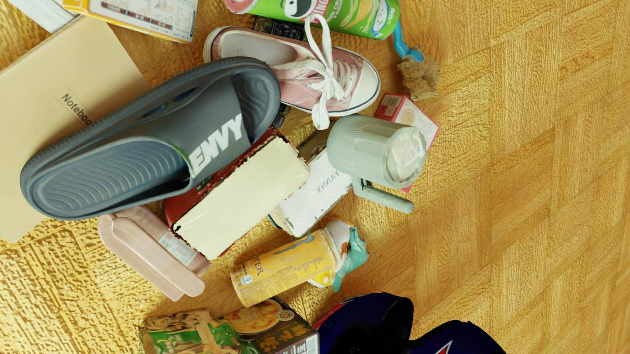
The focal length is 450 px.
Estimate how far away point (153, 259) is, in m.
0.48
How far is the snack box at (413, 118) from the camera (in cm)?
72.6
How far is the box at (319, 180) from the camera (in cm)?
63.6
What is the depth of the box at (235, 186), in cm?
53.6
